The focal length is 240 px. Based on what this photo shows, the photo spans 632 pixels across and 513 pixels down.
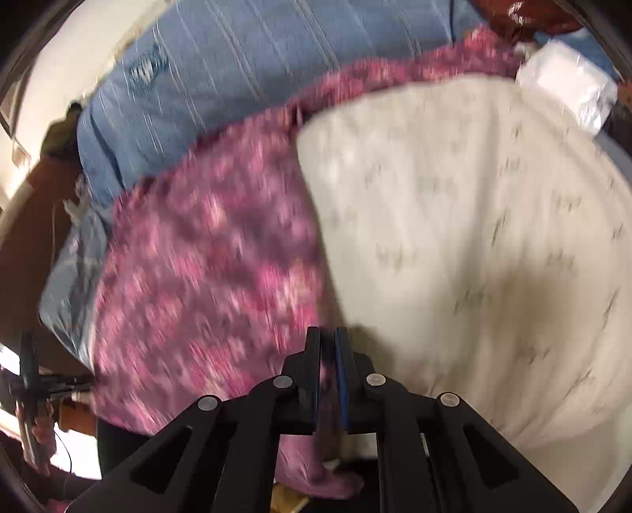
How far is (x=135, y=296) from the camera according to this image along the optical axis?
10.09 inches

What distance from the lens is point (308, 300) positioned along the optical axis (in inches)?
6.09

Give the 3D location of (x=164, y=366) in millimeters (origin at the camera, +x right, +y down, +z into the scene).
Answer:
(-151, 96, 188)

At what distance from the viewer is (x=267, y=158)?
0.237 m

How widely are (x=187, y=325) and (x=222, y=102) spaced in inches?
16.59

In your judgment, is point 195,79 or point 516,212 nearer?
point 516,212

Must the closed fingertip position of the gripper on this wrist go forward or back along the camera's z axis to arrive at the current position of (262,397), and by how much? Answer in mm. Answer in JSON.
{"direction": "back", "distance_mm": 62}

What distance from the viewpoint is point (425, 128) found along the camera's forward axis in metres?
0.180

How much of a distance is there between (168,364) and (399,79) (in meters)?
0.426

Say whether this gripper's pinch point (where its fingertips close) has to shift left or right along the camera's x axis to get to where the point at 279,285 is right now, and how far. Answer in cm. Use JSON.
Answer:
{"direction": "left", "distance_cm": 2.9}

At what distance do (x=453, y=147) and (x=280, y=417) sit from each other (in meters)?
0.209

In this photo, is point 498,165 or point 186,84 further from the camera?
point 186,84

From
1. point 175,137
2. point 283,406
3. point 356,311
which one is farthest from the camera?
point 175,137

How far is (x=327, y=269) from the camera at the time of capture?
0.164 meters

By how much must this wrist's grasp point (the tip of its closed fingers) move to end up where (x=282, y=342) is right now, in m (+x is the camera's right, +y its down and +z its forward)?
(-0.025, 0.012, 0.023)

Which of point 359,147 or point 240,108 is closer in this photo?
point 359,147

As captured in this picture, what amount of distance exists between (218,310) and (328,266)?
99 mm

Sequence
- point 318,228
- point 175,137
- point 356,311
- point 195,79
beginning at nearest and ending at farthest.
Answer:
1. point 356,311
2. point 318,228
3. point 195,79
4. point 175,137

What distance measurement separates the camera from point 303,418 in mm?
66

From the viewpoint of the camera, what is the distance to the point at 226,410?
6.6 centimetres

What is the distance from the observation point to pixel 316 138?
9.42 inches

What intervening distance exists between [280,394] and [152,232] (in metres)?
0.355

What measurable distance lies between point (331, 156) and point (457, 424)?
0.222m

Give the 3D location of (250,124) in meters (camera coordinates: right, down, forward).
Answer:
(-0.111, -0.230, 0.330)

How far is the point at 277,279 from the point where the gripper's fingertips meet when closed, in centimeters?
6.0

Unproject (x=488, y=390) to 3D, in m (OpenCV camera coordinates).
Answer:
(0.088, 0.064, 0.090)

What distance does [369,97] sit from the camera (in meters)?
0.245
